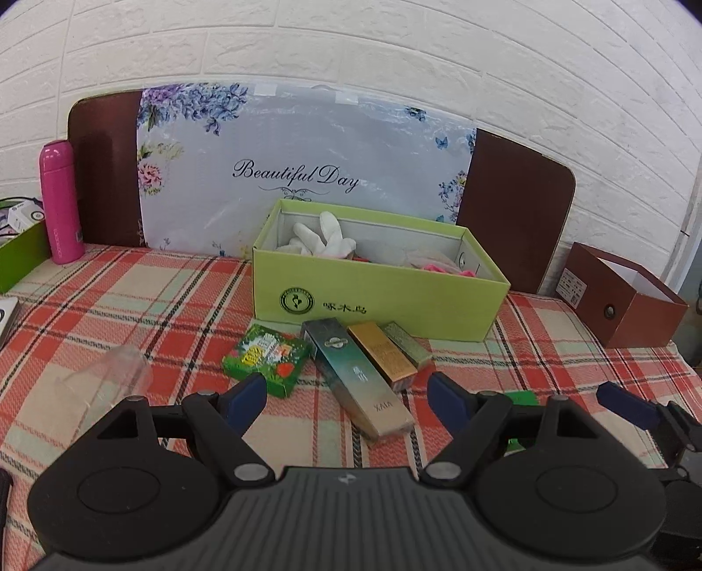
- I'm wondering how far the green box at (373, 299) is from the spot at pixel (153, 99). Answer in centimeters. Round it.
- 41 centimeters
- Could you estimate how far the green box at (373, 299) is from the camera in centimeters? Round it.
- 34 centimeters
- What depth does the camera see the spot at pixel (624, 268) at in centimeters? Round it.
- 53 centimeters
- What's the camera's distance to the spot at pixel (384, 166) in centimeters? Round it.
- 42 centimeters
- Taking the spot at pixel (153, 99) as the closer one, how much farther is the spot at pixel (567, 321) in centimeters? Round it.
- 11 centimeters
